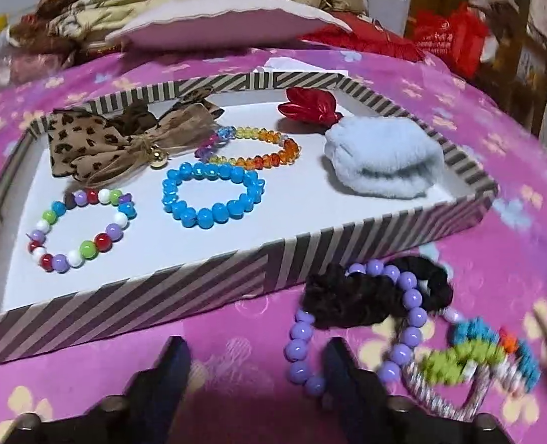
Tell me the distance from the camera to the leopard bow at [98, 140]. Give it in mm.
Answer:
~182 millimeters
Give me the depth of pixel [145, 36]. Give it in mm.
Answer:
~400 millimeters
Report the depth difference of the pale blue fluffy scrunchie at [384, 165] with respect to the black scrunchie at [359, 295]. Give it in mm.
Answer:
~63 millimeters
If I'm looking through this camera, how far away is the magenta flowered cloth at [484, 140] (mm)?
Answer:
~355 millimeters
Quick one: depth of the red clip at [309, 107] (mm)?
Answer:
~264 millimeters
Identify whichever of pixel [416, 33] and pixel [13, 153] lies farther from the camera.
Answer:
pixel [416, 33]
